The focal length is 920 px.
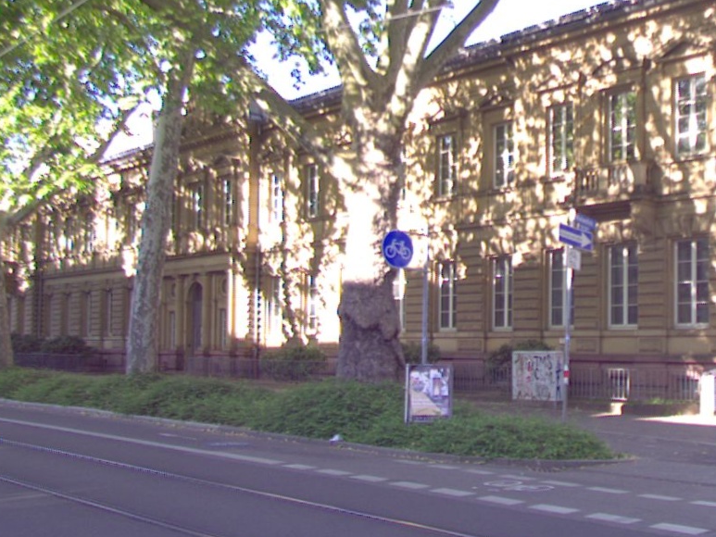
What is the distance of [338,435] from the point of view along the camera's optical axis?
587 inches

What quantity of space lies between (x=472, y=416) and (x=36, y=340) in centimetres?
4576

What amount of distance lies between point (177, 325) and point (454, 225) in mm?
16954

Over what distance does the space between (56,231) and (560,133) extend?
36.8 metres

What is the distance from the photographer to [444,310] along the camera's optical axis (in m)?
31.3

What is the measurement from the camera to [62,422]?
20.3 meters

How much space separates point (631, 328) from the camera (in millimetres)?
24242

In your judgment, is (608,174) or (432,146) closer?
(608,174)

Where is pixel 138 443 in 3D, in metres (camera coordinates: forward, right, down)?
(15.51, -3.47, 2.74)

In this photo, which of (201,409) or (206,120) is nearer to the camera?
(201,409)

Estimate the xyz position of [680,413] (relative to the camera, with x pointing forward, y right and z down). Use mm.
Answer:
(19656, 7156, 3124)

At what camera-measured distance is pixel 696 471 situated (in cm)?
1158

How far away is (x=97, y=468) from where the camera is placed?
11930 mm

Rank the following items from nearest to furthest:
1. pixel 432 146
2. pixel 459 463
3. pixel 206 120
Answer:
pixel 459 463
pixel 432 146
pixel 206 120

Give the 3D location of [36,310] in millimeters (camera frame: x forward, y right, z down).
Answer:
(56632, -18073, 2438)

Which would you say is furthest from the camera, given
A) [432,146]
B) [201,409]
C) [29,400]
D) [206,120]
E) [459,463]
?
[206,120]

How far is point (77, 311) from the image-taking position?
52.8 metres

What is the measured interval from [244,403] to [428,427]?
6.12 metres

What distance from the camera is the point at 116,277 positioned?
162 feet

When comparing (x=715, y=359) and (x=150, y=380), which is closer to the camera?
(x=715, y=359)

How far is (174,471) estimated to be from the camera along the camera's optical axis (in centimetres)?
1161

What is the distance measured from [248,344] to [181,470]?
88.7ft

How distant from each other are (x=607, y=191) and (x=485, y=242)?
582 cm
